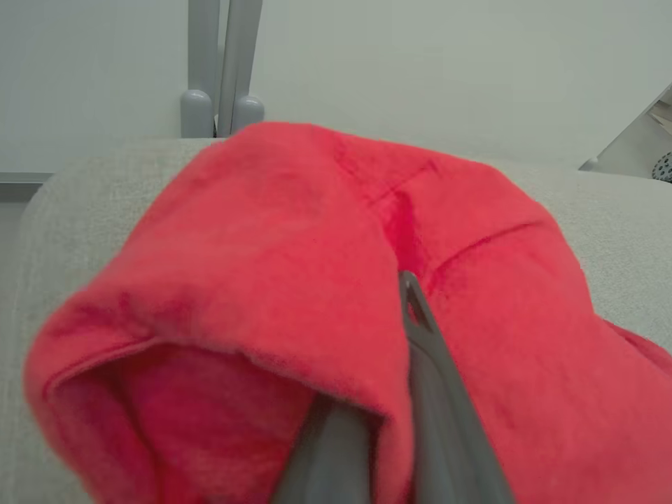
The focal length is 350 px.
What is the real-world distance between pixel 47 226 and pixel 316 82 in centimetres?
42.7

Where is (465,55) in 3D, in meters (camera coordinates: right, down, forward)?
(0.216, -0.330, 0.547)

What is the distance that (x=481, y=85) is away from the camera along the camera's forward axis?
60.5 cm

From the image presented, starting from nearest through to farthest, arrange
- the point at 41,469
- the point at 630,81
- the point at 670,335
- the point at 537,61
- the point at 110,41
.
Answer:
the point at 41,469, the point at 670,335, the point at 110,41, the point at 537,61, the point at 630,81

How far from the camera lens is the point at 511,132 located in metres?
0.726

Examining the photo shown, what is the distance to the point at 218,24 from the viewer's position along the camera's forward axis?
1.447ft

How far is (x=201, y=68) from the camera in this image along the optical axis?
47.7 cm

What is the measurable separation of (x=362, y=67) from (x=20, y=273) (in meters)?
0.496

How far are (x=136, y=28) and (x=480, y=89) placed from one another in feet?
1.777

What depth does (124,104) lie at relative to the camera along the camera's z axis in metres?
0.489

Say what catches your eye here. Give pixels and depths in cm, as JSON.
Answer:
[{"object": "seat", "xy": [666, 267], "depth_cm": 34.0}]

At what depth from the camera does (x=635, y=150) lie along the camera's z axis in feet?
6.521

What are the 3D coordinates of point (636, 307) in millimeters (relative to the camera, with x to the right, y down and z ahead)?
(270, 50, 273)

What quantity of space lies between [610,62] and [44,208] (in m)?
0.917

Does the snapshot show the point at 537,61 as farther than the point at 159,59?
Yes

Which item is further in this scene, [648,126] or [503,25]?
[648,126]

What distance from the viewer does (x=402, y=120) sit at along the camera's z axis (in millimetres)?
631

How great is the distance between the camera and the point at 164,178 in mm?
235
